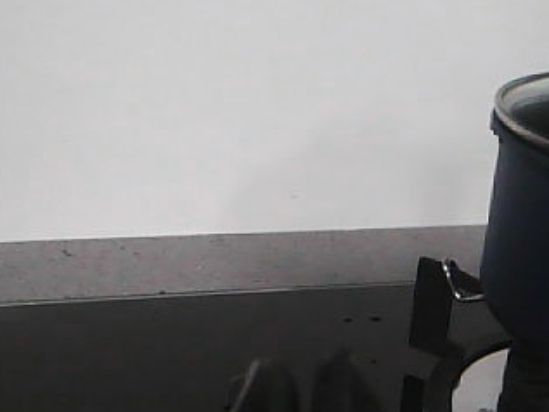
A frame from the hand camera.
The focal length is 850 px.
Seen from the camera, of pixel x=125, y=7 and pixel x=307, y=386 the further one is pixel x=125, y=7.
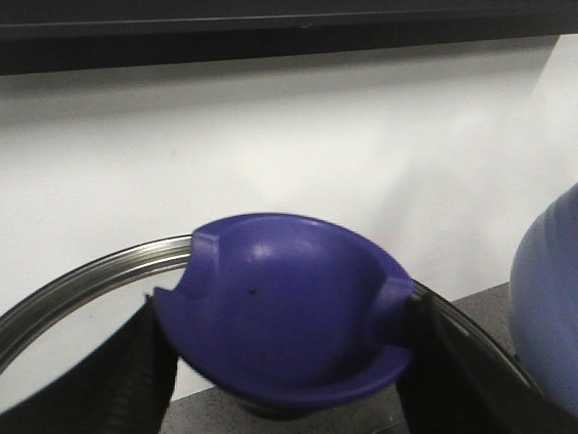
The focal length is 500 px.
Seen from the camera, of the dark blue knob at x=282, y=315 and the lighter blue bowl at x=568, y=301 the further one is the lighter blue bowl.
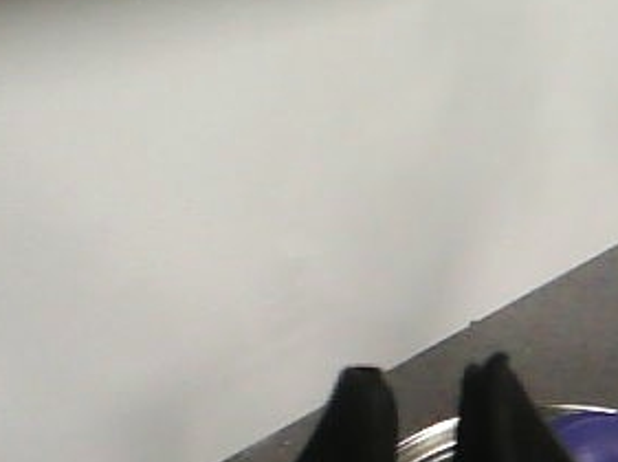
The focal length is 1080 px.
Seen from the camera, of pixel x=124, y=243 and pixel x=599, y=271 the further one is pixel x=599, y=271.
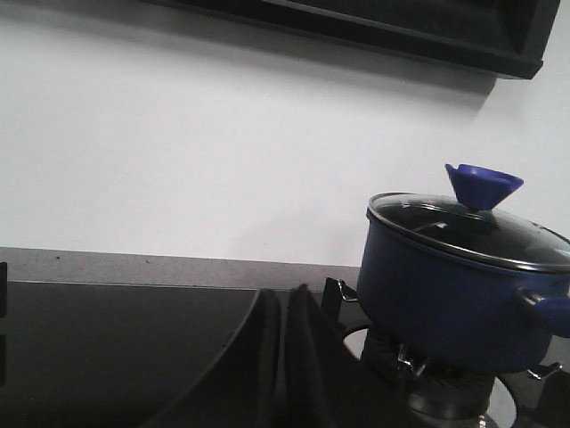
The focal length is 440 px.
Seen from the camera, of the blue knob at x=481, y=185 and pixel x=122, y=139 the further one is pixel x=122, y=139.
